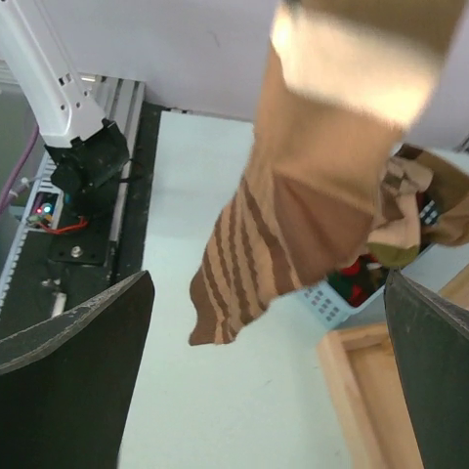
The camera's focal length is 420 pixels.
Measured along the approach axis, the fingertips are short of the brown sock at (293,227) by 0.6 inches.
